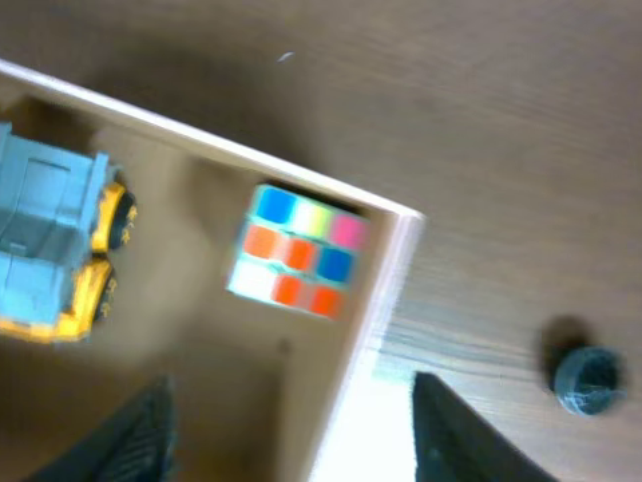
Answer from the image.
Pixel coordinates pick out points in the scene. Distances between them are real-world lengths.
the spot at pixel (343, 434) distance from the spot at pixel (302, 189): 18.1 centimetres
camera range to the spot at pixel (343, 434): 30.3 centimetres
the spot at pixel (364, 19) observed depth: 27.5 centimetres
